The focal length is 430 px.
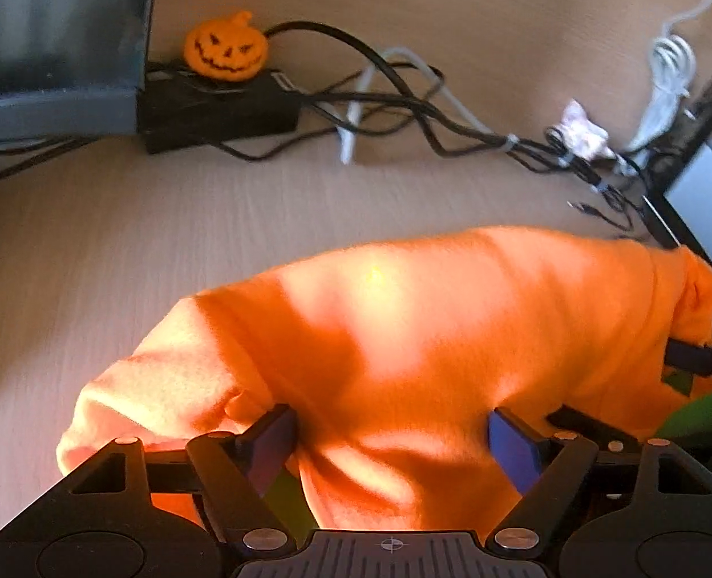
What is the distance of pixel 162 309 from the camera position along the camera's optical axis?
0.595 ft

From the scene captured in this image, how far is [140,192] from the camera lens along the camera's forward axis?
0.22m

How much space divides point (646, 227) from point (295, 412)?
0.42m

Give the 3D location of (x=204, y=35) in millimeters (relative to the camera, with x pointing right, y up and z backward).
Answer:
(-99, 163, -226)

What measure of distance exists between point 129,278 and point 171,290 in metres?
0.02

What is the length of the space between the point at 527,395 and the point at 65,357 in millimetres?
192

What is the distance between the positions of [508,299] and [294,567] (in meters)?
0.13

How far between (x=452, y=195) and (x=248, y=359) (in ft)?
0.70

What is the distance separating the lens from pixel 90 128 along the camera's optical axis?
0.11 m

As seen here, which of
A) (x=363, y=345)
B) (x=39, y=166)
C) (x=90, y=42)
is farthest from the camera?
(x=39, y=166)

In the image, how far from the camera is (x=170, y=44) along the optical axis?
25.7cm

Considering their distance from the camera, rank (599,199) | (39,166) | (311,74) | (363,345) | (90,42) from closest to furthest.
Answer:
(90,42) < (363,345) < (39,166) < (311,74) < (599,199)

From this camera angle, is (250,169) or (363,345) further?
(250,169)

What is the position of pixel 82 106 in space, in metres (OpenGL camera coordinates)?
(-0.088, 0.059, -0.106)

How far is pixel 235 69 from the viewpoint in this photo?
24.3cm

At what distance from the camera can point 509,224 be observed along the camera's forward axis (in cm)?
29.3

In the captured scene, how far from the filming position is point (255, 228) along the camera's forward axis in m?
0.23

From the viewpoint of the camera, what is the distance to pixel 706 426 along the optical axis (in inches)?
5.28

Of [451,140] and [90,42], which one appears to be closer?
[90,42]

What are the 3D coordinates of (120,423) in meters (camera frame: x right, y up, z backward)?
(-0.079, -0.043, -0.121)

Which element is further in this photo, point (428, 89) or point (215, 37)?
point (428, 89)

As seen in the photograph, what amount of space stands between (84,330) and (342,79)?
260 mm

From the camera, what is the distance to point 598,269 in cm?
17.3
